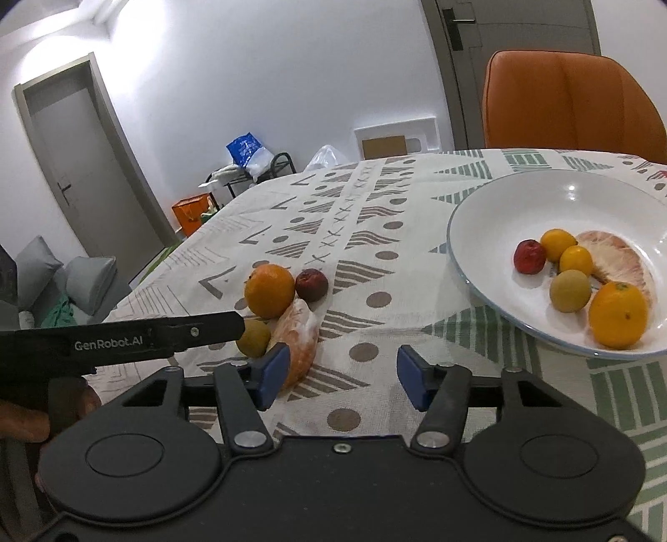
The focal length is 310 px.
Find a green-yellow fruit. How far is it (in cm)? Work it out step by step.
Pixel: (253, 343)
Edges: (247, 355), (261, 321)
Size in pixels = √((261 - 247)² + (355 - 321)²) = 37 px
Physical size ≈ 2.6 cm
Depth = focal length × physical size / size in pixels = 310 × 2.6 / 37 = 21.8 cm
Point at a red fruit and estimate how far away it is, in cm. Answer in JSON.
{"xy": [529, 254], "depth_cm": 18.4}
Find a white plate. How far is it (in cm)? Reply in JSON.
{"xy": [515, 207], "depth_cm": 23.1}
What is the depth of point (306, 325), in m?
0.202
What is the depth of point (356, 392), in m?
0.170
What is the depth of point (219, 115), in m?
1.801
